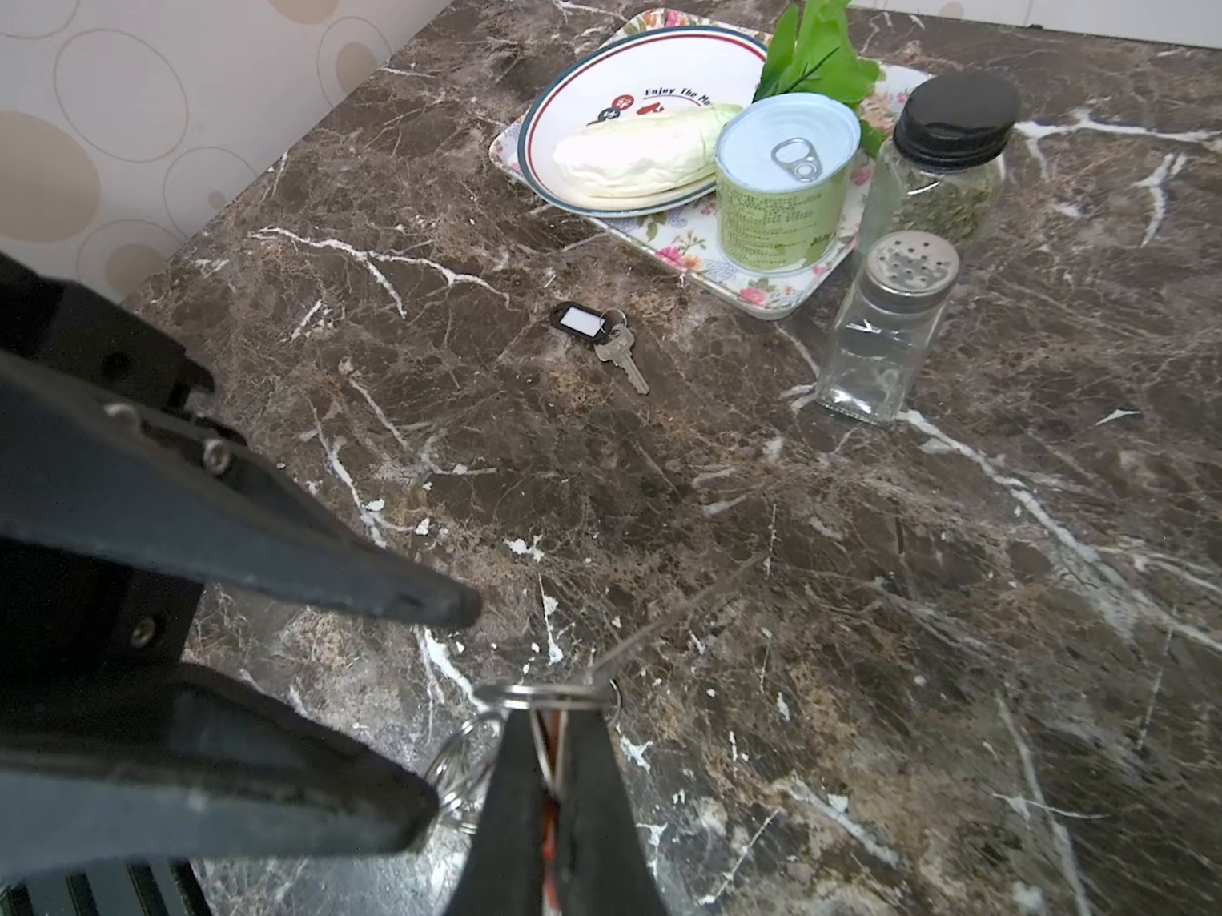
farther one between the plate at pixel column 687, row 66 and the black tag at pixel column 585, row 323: plate
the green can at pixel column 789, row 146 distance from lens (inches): 11.7
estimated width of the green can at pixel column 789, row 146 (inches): 2.8
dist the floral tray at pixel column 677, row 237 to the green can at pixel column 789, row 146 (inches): 3.5
